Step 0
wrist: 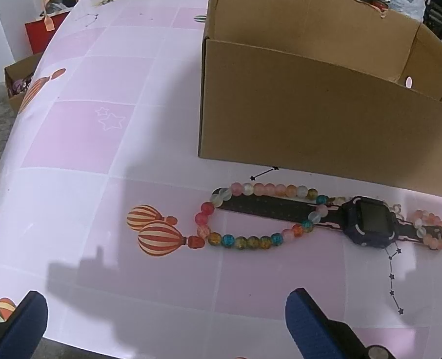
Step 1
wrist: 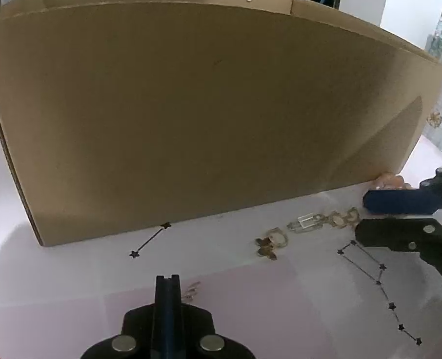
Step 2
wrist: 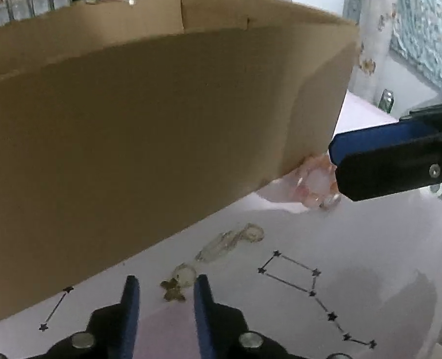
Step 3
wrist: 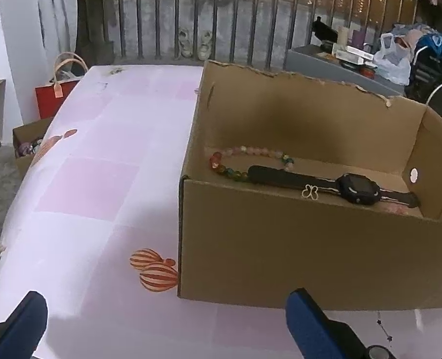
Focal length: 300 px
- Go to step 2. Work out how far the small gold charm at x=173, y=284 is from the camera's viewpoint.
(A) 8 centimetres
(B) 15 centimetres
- (B) 15 centimetres
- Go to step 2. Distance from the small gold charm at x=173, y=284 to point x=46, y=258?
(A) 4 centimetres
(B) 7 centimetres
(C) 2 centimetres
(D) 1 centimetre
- (B) 7 centimetres
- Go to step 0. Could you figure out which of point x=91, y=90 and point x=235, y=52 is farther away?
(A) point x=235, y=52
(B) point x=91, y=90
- (B) point x=91, y=90
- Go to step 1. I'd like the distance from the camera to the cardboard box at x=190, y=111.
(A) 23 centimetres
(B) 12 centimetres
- (B) 12 centimetres
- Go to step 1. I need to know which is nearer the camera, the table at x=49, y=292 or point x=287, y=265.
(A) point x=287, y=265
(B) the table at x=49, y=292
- (B) the table at x=49, y=292
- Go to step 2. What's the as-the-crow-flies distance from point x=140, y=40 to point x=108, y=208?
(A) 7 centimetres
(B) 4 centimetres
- (A) 7 centimetres
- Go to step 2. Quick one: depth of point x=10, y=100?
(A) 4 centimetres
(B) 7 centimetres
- (B) 7 centimetres
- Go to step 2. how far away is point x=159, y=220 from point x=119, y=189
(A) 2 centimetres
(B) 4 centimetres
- (B) 4 centimetres
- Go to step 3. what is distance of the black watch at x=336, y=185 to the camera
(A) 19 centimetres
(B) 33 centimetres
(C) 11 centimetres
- (B) 33 centimetres
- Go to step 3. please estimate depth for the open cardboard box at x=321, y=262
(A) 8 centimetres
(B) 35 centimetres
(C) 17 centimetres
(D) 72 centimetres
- (C) 17 centimetres
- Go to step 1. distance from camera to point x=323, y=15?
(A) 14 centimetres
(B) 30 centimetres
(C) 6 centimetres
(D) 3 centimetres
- (B) 30 centimetres
